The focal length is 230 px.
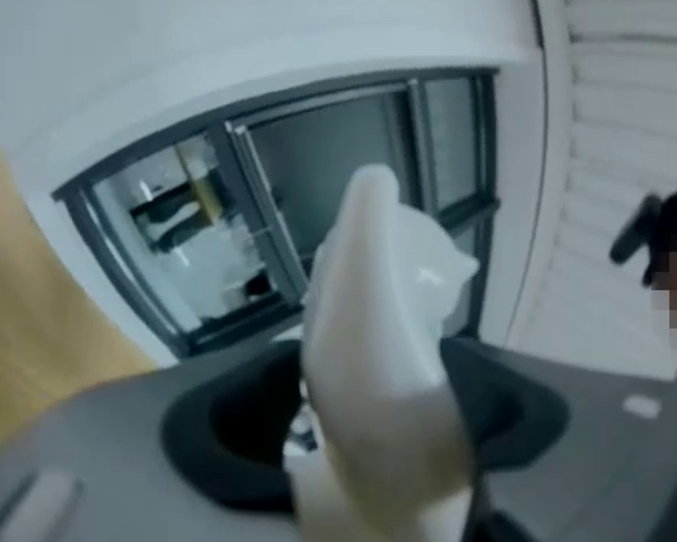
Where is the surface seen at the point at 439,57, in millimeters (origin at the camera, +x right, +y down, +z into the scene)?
(338, -730, 541)

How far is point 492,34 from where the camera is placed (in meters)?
0.503

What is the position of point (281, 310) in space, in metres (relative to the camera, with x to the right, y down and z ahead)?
(-0.276, 0.197, 1.146)

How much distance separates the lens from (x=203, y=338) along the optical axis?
44.18 inches

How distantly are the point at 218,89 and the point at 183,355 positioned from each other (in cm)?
110.4

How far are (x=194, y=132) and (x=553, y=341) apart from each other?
124.44 inches

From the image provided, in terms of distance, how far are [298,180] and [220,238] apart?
512 mm

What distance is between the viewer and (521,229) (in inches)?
52.66

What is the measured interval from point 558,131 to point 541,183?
0.343 metres

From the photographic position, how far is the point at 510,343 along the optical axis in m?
2.148

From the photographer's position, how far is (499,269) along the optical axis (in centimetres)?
171.1

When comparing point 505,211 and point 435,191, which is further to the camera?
point 505,211

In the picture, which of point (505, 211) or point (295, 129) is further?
point (505, 211)

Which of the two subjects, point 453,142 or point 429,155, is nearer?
point 429,155

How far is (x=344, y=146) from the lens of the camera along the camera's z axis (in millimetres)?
1052

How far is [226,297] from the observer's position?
126.8 cm

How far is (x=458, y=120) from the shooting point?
1.139m

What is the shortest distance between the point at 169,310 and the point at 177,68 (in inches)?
41.11

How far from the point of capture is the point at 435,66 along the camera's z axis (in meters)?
0.728

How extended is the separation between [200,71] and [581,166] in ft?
6.373

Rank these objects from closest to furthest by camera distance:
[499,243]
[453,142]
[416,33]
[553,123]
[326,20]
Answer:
[326,20], [416,33], [553,123], [453,142], [499,243]

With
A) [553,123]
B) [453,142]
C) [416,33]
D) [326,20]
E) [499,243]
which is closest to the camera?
[326,20]

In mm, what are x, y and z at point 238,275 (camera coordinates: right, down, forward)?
(-559, 37, 1284)
